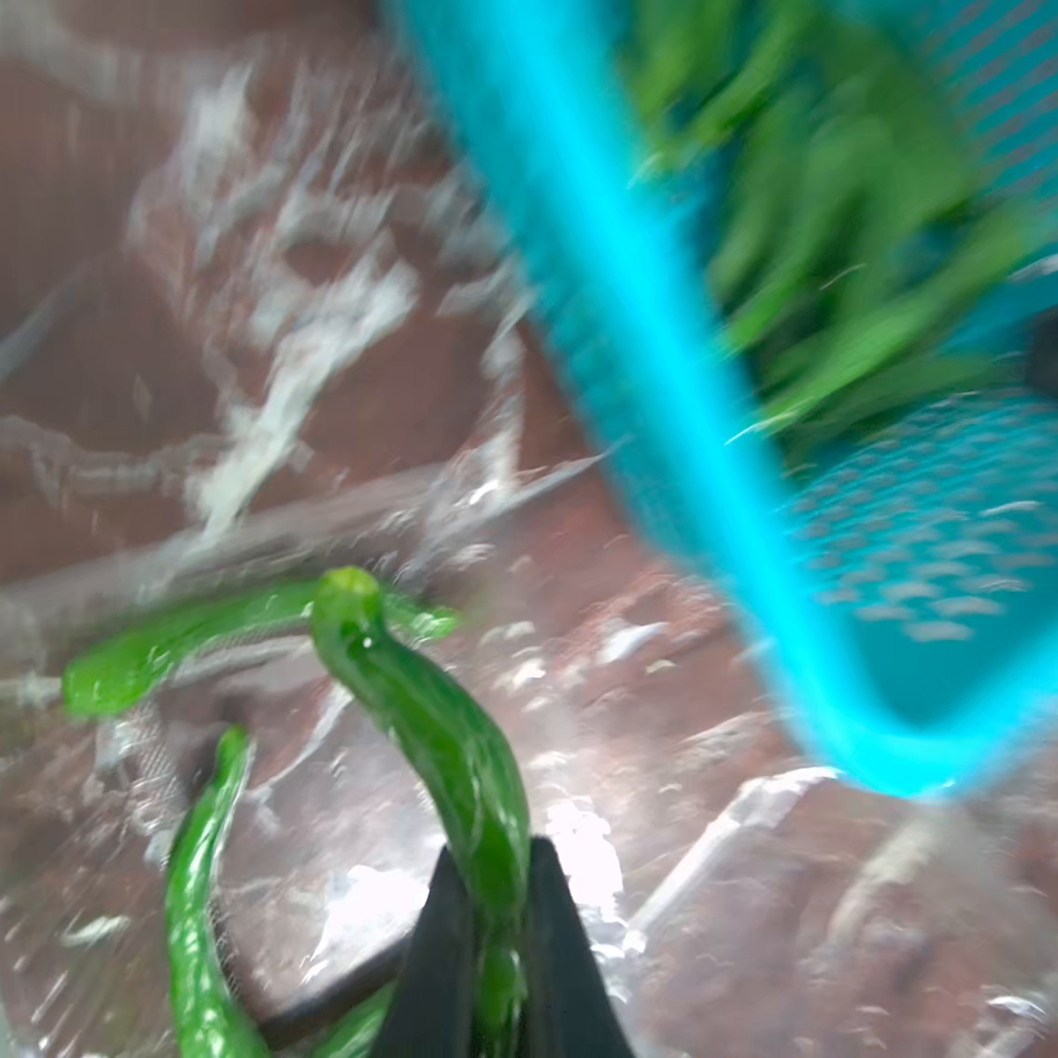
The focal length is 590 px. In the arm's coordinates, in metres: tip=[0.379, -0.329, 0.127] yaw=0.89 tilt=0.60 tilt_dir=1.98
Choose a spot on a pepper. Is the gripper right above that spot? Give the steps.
Pepper: pixel (130, 663)
Spot straight below the gripper: (404, 712)
Gap right in the image ≈ -0.077 m
Gap up in the image ≈ 0.019 m
Image right, in the arm's axes = (cos(yaw), sin(yaw)) = (cos(0.89), sin(0.89)) = (0.629, 0.777)
Image up, in the arm's axes = (-sin(yaw), cos(yaw)) = (-0.777, 0.629)
Move = gap right × image right + gap up × image up = -0.077 × (0.629, 0.777) + 0.019 × (-0.777, 0.629) = (-0.063, -0.048) m
Goal = tip + move = (0.379, -0.329) + (-0.063, -0.048) = (0.316, -0.377) m
Distance to move = √((-0.063)² + (-0.048)²) = 0.079 m
Lined up (within 0.02 m)? 0.079 ≥ 0.02, so no
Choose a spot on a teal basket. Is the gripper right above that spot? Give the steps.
Teal basket: pixel (977, 575)
Spot straight below the gripper: (404, 712)
Gap right in the image ≈ 0.130 m
Gap up in the image ≈ 0.041 m
Image right, in the arm's axes = (cos(yaw), sin(yaw)) = (cos(0.89), sin(0.89)) = (0.629, 0.777)
Image up, in the arm's axes = (-sin(yaw), cos(yaw)) = (-0.777, 0.629)
Move = gap right × image right + gap up × image up = 0.130 × (0.629, 0.777) + 0.041 × (-0.777, 0.629) = (0.050, 0.127) m
Goal = tip + move = (0.379, -0.329) + (0.050, 0.127) = (0.429, -0.202) m
Distance to move = √(0.050² + 0.127²) = 0.136 m
Lined up (within 0.02 m)? 0.136 ≥ 0.02, so no
